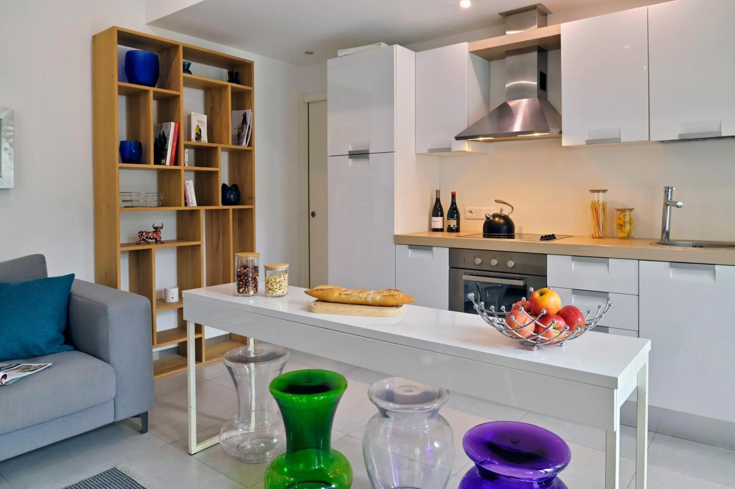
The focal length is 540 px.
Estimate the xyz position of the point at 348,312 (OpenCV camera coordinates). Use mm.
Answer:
(-68, 241, 1909)

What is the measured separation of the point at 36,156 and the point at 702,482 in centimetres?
390

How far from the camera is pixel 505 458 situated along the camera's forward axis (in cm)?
151

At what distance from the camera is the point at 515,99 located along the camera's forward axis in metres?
3.46

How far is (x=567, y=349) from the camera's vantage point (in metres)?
1.47

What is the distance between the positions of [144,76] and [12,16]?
77 centimetres

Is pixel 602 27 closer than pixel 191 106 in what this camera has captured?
Yes

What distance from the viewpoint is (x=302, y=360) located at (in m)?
3.94

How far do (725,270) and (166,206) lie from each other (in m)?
3.41

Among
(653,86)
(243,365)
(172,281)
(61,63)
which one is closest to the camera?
(243,365)

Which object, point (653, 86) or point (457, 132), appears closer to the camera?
point (653, 86)

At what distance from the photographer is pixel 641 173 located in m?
3.21

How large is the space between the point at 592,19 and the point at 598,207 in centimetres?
108

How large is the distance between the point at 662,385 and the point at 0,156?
3801 millimetres

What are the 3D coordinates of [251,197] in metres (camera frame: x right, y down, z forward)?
(-0.91, -0.37, 4.23)

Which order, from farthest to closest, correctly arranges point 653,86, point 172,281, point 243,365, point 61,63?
point 172,281
point 61,63
point 653,86
point 243,365

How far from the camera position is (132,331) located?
2598 mm

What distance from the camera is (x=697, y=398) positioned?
2.58m

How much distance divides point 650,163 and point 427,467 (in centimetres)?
232

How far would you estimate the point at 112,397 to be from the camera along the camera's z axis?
8.23 feet

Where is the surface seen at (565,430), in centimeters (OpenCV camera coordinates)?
(102, 96, 277)

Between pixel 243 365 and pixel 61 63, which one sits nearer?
pixel 243 365

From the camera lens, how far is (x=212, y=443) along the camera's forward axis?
259 centimetres
